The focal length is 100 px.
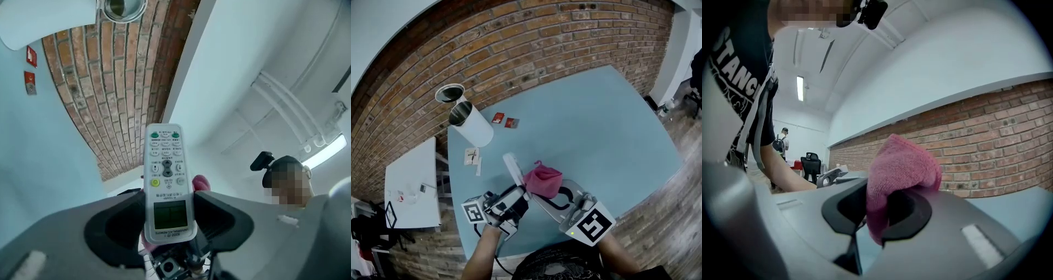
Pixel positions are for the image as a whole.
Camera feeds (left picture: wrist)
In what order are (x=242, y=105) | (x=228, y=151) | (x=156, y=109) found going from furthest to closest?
(x=228, y=151)
(x=242, y=105)
(x=156, y=109)

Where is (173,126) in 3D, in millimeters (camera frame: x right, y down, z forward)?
(-2, -14, 109)

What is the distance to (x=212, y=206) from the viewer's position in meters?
0.063

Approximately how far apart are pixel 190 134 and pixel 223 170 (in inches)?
64.12

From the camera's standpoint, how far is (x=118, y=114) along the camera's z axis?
2.033 ft

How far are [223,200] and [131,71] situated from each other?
2.040 feet

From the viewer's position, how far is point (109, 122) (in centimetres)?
62.2

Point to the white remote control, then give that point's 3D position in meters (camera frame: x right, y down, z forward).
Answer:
[164, 168], at (-0.010, 0.026, 0.093)

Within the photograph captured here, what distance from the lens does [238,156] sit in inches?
89.88

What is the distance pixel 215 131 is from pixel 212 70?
1.953 meters

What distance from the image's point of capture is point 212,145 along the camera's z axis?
270.1 cm

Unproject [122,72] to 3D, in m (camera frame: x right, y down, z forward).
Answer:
(-0.266, -0.348, 0.427)

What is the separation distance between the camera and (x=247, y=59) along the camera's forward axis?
706mm

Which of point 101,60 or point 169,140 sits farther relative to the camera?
point 101,60

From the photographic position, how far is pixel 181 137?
10.6 centimetres

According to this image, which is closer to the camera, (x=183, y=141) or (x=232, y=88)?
(x=183, y=141)

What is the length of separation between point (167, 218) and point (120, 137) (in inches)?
34.79

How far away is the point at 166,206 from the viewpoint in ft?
0.257
